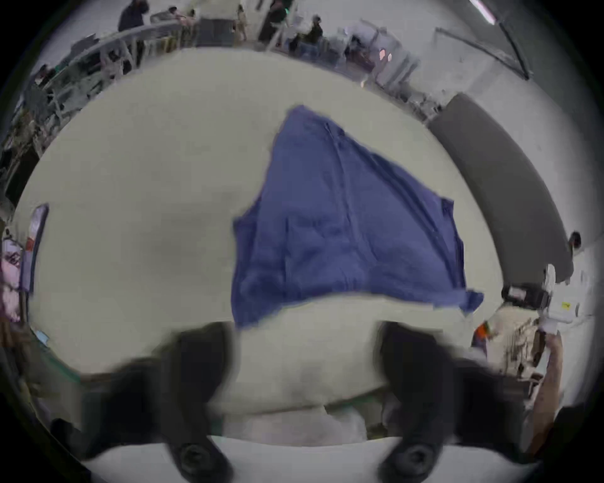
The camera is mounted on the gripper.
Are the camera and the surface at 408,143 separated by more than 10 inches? yes
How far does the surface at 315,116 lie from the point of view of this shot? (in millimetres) About 409 millimetres.
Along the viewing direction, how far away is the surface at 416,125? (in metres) About 0.959 metres.
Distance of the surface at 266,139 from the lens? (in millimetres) 324 millimetres or so.
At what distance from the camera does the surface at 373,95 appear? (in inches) It's 34.7 inches away.
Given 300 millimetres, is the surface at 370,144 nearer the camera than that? no
